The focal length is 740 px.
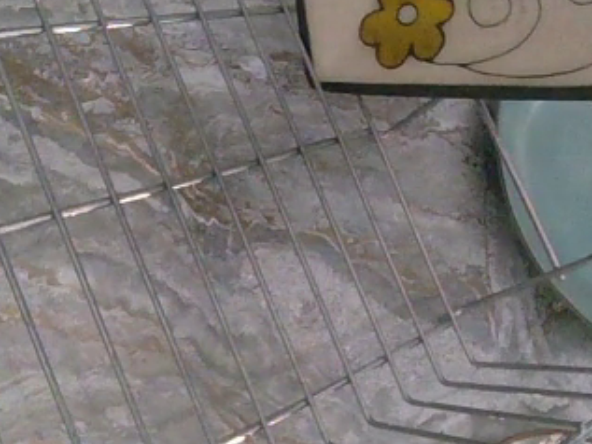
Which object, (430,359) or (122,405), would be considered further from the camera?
(430,359)

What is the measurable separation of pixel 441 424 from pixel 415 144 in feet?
0.546

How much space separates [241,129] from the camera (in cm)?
38.7

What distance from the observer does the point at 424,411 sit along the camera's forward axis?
0.385 meters

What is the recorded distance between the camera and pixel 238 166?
1.230 ft

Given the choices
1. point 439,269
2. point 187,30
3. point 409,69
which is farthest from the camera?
point 439,269

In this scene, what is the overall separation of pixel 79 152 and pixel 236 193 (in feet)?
0.258

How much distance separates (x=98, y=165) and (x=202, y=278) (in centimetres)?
7.0

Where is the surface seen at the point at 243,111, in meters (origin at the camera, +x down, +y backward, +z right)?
(-0.057, -0.384, -0.027)

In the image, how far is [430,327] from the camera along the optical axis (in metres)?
0.406

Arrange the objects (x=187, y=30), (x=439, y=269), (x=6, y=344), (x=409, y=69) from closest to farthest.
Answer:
1. (x=6, y=344)
2. (x=409, y=69)
3. (x=187, y=30)
4. (x=439, y=269)

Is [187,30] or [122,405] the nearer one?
[122,405]

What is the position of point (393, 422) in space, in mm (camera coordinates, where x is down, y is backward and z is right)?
(104, -373, 50)

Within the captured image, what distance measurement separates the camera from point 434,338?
0.404 m

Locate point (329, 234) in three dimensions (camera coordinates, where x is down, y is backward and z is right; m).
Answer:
(0.007, -0.393, 0.018)

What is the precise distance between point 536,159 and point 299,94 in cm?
17.7

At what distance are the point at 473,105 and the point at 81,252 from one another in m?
0.280

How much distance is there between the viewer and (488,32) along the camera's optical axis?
33.6 centimetres

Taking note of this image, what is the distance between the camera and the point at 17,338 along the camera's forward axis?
29.8cm

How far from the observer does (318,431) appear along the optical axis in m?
0.351

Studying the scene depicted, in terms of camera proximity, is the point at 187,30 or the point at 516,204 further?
the point at 516,204

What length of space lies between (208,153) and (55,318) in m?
0.110

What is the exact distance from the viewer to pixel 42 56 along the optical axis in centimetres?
34.5
